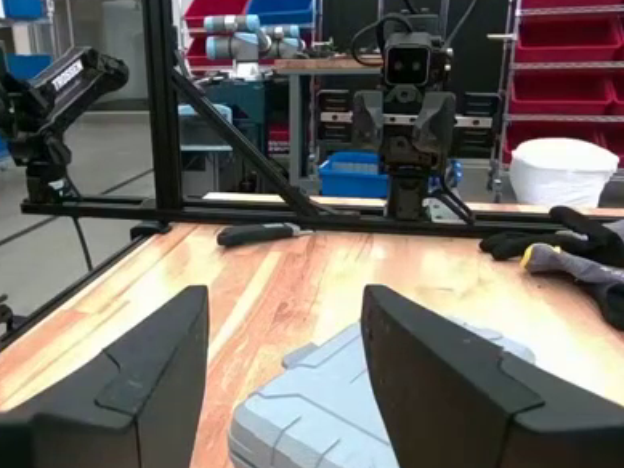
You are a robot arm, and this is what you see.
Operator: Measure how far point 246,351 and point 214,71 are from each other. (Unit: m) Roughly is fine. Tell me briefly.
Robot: About 1.96 m apart.
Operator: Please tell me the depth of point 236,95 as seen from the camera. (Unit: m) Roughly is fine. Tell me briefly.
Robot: The depth is 2.06 m.
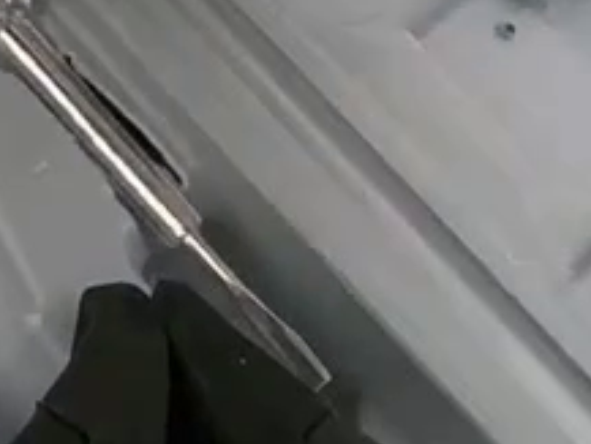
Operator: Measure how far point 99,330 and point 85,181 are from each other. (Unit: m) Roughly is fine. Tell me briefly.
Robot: About 0.03 m apart.
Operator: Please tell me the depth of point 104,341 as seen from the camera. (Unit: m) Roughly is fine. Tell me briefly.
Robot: The depth is 0.09 m.
